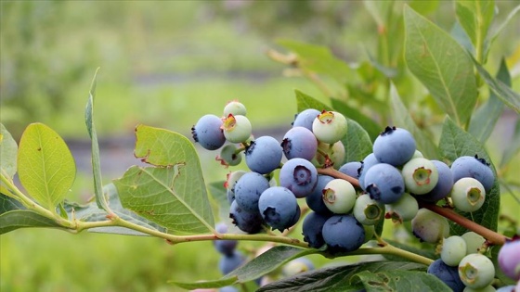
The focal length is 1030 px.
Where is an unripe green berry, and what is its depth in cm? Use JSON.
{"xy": [420, 175], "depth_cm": 34.3}
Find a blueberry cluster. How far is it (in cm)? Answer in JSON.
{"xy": [340, 196], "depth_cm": 35.2}
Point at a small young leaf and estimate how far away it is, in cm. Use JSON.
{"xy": [94, 146], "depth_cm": 37.7}
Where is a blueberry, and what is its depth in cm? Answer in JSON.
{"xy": [394, 146], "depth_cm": 34.3}
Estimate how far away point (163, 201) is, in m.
0.39
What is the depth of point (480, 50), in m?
0.48
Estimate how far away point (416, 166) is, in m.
0.34
